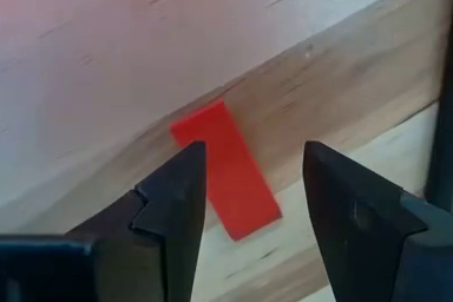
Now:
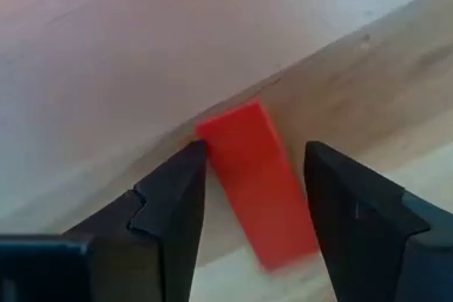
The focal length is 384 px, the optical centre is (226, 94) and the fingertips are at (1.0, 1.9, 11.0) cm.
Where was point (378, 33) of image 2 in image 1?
[319, 44]
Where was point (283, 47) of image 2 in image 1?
[244, 55]
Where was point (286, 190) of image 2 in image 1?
[250, 176]
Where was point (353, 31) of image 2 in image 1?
[299, 42]
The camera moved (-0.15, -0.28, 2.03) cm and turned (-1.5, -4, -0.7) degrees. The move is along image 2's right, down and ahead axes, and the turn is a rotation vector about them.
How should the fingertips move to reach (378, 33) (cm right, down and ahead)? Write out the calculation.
Same point in image 1: (319, 44)
Lens distortion: small
With the camera's turn undone = (319, 44) rotated by (1.5, 4, 0.7) degrees = (349, 34)
Parallax in x = 349 - 378 = -29 px
Pixels from centre = 349 - 226 = 123 px
Depth = (focal length * move right - pixels from centre * move ahead) / parallax = (384 * (-0.15) - 123 * 2.03) / (-29) = (-57.6 - 249.69) / (-29) = -307.29 / (-29) = 10.6 cm
Right of the camera = (x - centre x) * depth / focal length = (378 - 226) * 10.6 / 384 = 4.2 cm
Down from the camera = (y - centre y) * depth / focal length = (33 - 94) * 10.6 / 384 = -1.7 cm
Offset = (right, down, depth) - fingertips = (4.2, -1.7, 10.6) - (1.0, 1.9, 11.0) = (3.2, -3.6, -0.4) cm
If I closed now, would that point be between the fingertips? no
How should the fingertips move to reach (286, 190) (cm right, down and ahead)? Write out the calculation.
Same point in image 1: (250, 176)
Lens distortion: small
With the camera's turn undone = (250, 176) rotated by (1.5, 4, 0.7) degrees = (276, 167)
Parallax in y = 167 - 190 = -23 px
Pixels from centre = 167 - 94 = 73 px
Depth = (focal length * move down - pixels from centre * move ahead) / parallax = (384 * (-0.28) - 73 * 2.03) / (-23) = (-107.52 - 148.19) / (-23) = -255.71 / (-23) = 11.1 cm
Right of the camera = (x - centre x) * depth / focal length = (286 - 226) * 11.1 / 384 = 1.7 cm
Down from the camera = (y - centre y) * depth / focal length = (190 - 94) * 11.1 / 384 = 2.8 cm
Offset = (right, down, depth) - fingertips = (1.7, 2.8, 11.1) - (1.0, 1.9, 11.0) = (0.7, 0.9, 0.1) cm
If I closed now, would that point be between the fingertips? yes
